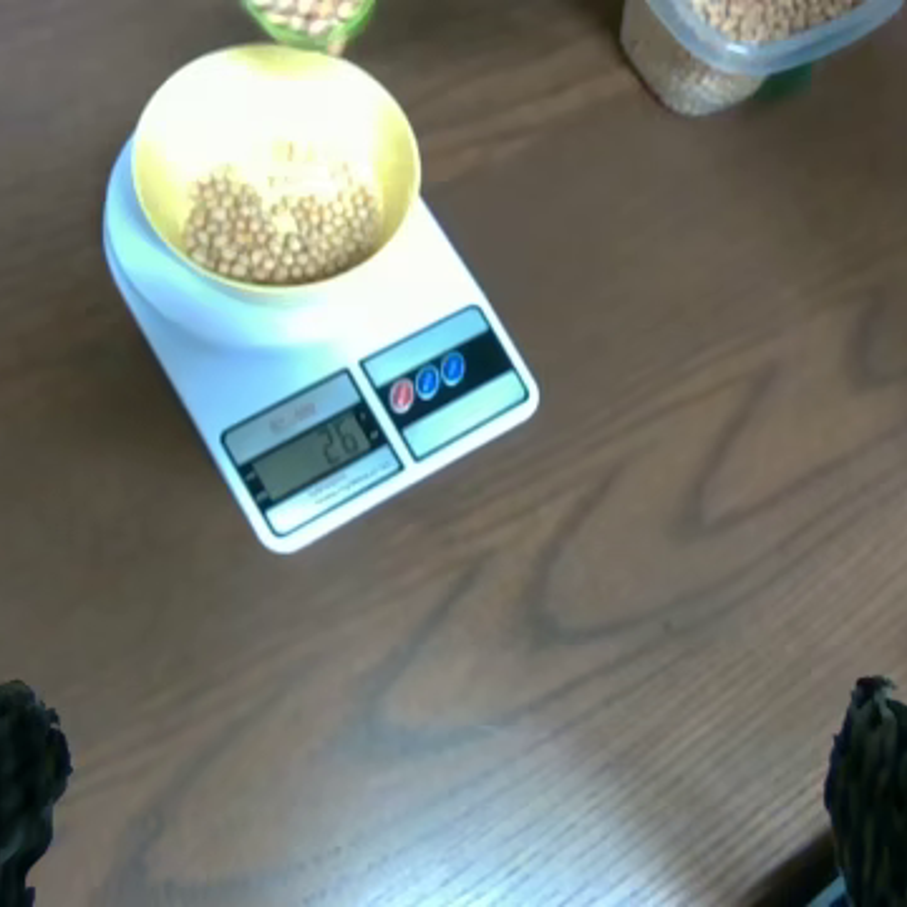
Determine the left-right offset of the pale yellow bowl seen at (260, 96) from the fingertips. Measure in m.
0.088 meters to the left.
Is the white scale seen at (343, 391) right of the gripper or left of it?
Left.
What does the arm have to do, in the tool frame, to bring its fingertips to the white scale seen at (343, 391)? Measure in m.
0.052 meters to the left; 0.070 meters down; 0.286 meters forward.
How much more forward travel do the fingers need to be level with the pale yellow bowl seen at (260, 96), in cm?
33.1 centimeters.
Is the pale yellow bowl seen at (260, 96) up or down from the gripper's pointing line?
Up.
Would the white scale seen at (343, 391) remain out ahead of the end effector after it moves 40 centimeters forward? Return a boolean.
False
